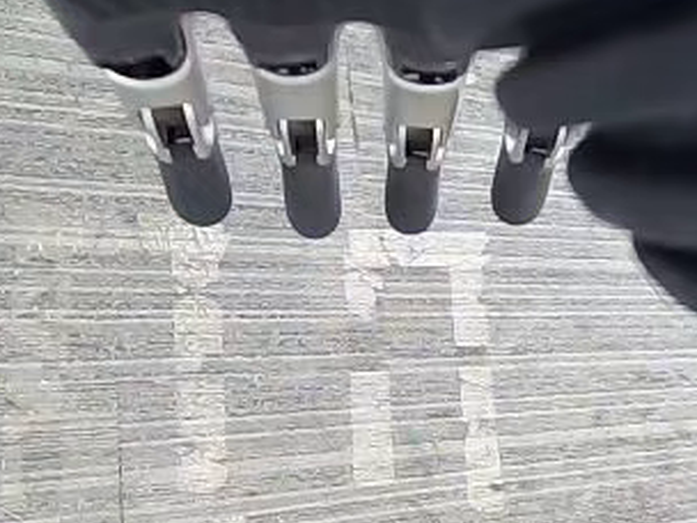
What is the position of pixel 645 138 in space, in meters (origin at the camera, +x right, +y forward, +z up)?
(0.029, 0.065, 0.012)

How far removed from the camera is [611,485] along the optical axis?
0.719 meters

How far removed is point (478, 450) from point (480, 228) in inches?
9.48

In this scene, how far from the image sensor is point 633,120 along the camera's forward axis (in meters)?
0.063

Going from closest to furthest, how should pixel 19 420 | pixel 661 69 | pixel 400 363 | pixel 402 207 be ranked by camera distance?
pixel 661 69 < pixel 402 207 < pixel 19 420 < pixel 400 363

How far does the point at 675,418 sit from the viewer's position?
2.501 feet

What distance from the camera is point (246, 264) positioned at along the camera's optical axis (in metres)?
0.680

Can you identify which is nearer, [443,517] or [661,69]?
[661,69]

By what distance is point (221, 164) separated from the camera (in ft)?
0.565

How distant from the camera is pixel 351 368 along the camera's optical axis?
68.2 centimetres

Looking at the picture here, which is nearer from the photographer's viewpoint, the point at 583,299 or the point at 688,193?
the point at 688,193

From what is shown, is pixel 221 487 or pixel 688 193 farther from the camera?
pixel 221 487

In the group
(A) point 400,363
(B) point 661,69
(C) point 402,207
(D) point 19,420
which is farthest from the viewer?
(A) point 400,363

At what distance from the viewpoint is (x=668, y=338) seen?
2.581 ft

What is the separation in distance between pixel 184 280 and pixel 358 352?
0.566ft

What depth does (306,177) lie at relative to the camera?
0.182m

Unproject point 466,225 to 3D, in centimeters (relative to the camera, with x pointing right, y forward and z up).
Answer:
(13.0, 75.4, 3.9)

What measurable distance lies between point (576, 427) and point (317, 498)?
29.1cm

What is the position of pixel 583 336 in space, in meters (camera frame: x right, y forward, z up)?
(0.266, 0.757, -0.084)

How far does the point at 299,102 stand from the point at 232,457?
53.4 cm

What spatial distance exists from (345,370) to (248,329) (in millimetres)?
98

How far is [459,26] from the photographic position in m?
0.068

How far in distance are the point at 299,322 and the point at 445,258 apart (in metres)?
0.172
